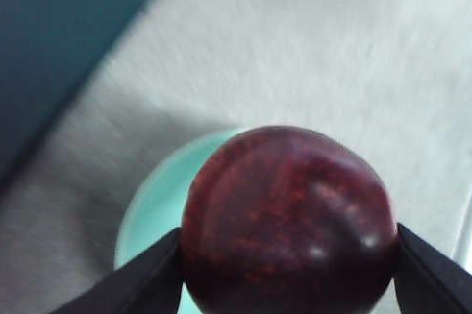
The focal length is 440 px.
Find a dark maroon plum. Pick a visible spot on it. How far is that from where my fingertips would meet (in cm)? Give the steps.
Where the fingertips would meet: at (293, 237), depth ≈ 12.3 cm
Dark maroon plum: at (289, 237), depth ≈ 10.7 cm
Forward = object depth - fingertip depth = 10.7 - 12.3 = -1.6 cm
Right of the fingertips ≈ -0.1 cm
Down from the fingertips ≈ -0.4 cm
Straight-line distance = sqrt(forward^2 + right^2 + down^2) = sqrt((-1.6)^2 + (-0.1)^2 + (-0.4)^2) = 1.7 cm
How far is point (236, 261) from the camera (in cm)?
10.8
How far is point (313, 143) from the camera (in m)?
0.120
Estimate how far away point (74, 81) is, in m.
0.259
